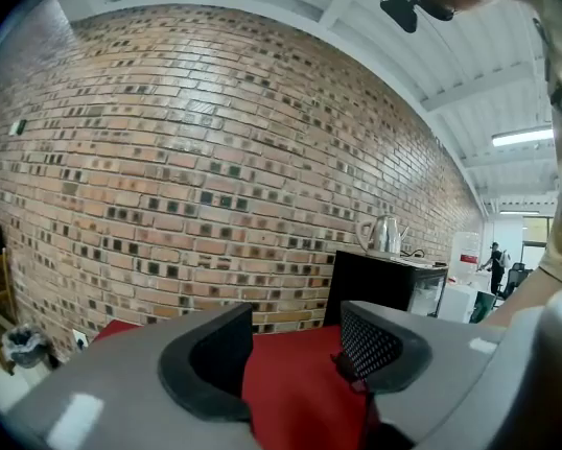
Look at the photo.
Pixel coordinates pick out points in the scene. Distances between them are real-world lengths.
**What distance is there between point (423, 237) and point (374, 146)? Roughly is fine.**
92 centimeters

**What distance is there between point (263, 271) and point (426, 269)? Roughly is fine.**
60 centimeters

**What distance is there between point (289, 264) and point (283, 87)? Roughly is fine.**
86 centimeters

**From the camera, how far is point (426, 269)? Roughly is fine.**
37 centimeters

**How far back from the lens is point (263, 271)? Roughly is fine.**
64 centimeters

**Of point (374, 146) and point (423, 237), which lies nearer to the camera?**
Point (374, 146)

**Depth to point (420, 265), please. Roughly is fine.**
38 centimeters

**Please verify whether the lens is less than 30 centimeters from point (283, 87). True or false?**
False

